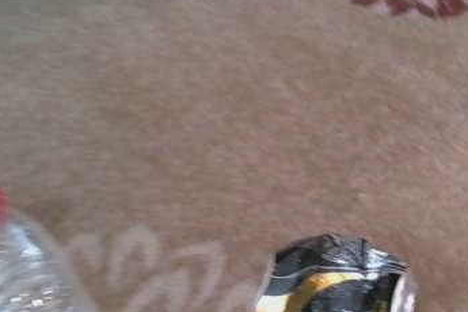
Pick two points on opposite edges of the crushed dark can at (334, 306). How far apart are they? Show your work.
True span: about 9.4 cm
Edges: (258, 302), (412, 311)
Span in the image = sqrt((412 - 258)^2 + (311 - 302)^2) = 154 px
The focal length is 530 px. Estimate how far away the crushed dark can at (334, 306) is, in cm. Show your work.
Distance from the camera = focal length * true span / span in the image = 530 * 9.4 / 154 = 32.4 cm
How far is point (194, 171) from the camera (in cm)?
44.5
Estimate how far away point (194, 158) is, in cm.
45.5
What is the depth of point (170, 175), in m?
0.44
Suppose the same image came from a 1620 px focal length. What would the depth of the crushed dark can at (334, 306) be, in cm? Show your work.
Distance from the camera = focal length * true span / span in the image = 1620 * 9.4 / 154 = 98.9 cm
